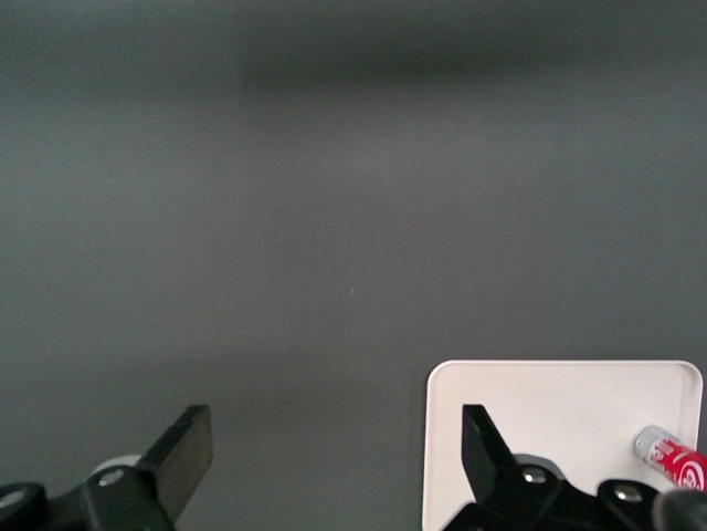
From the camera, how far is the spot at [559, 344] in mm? ~566 mm
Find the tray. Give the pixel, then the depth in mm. [552, 425], 574 mm
